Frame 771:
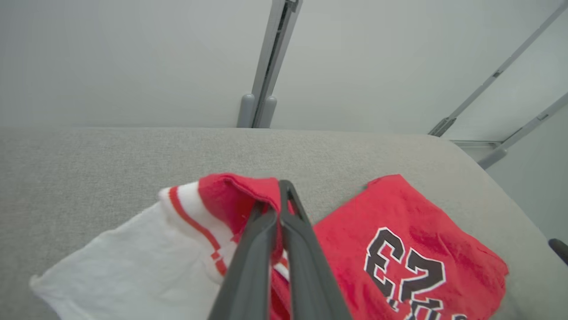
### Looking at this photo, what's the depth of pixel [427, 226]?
27.2 cm

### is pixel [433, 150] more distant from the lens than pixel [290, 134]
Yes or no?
yes

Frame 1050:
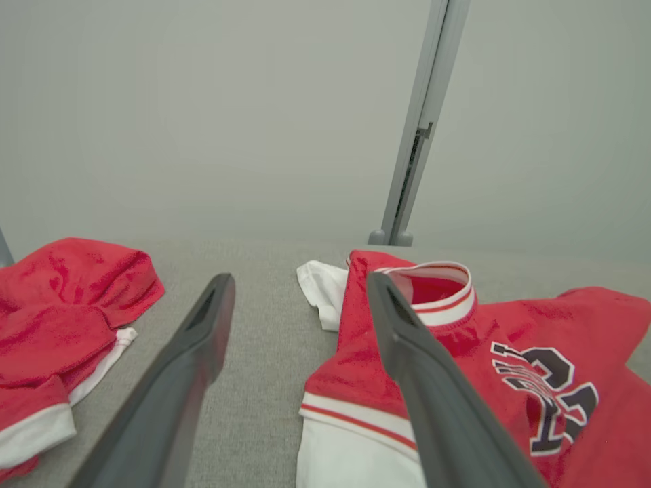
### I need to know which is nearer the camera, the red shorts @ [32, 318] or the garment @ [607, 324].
the red shorts

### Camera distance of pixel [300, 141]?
72.9 cm

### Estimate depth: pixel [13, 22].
57.0 cm

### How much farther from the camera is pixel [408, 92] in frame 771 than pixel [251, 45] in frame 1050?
20.0 cm

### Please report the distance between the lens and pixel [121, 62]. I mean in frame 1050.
62.4 cm

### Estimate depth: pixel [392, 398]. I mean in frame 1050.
21.1 cm

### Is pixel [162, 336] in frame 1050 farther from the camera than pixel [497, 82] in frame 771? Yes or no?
no

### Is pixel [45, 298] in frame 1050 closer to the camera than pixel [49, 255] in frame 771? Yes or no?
no

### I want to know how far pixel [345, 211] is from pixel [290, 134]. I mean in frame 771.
18.6 cm

